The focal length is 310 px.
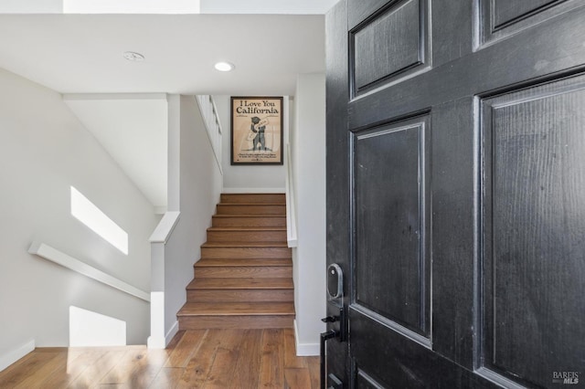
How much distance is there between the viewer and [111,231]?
137 inches

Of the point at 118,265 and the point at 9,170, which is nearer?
the point at 9,170

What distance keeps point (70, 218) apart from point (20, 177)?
65 centimetres

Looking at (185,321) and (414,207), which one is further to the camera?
(185,321)

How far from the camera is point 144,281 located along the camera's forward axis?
13.5ft

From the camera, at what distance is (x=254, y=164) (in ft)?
17.7

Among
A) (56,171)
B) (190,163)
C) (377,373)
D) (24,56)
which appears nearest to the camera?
(377,373)

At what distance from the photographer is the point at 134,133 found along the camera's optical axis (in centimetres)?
315

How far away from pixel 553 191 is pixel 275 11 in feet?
4.72

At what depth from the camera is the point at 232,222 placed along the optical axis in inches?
167

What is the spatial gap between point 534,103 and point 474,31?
18 cm

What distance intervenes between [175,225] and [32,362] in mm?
1359

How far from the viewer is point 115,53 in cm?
196

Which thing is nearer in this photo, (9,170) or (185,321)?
(9,170)

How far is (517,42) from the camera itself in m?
0.50

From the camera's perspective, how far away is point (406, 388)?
68cm

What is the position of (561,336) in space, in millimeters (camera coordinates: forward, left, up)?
(460, -398, -210)

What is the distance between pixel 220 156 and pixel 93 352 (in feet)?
10.3

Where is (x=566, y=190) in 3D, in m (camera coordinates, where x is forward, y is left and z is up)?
(0.46, -0.41, 0.01)

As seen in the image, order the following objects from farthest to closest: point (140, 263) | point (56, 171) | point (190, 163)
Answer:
point (140, 263)
point (190, 163)
point (56, 171)

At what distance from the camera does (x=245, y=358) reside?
2.35 meters

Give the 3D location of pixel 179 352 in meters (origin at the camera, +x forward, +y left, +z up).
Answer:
(2.45, 0.89, -1.25)

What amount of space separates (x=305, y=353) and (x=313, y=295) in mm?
445
